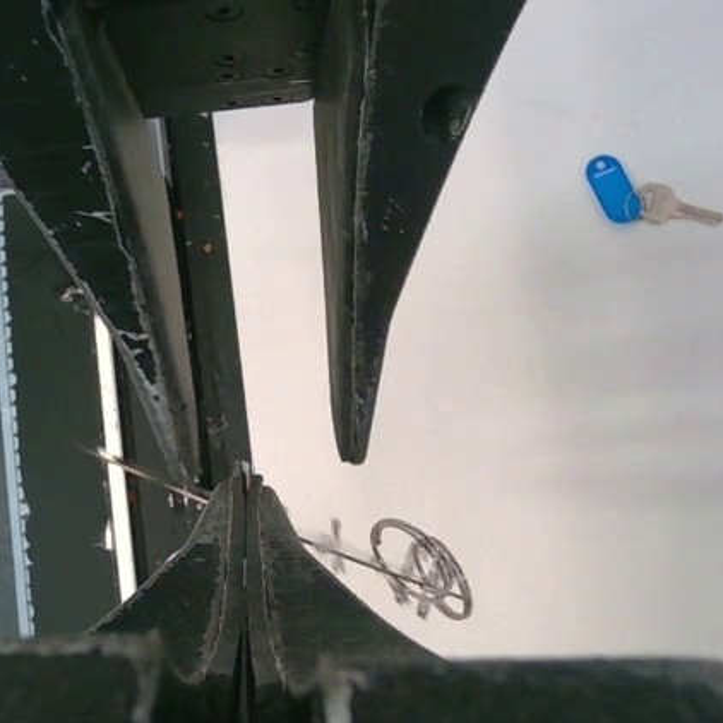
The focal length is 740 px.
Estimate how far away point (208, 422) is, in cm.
48.7
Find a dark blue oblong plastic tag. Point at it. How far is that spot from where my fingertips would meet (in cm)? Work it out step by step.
Where the fingertips would meet: pixel (244, 495), depth ≈ 14.9 cm
Dark blue oblong plastic tag: pixel (612, 187), depth ≈ 46.7 cm
Ahead = object depth − fingertip depth = 46.7 − 14.9 = 31.8 cm
Right of the fingertips ≈ 23.0 cm
Down from the fingertips ≈ -15.9 cm
Total distance = √(ahead² + right² + down²) = √(31.8² + 23.0² + (-15.9)²) = 42.3 cm
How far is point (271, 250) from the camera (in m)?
0.494
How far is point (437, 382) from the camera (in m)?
0.472
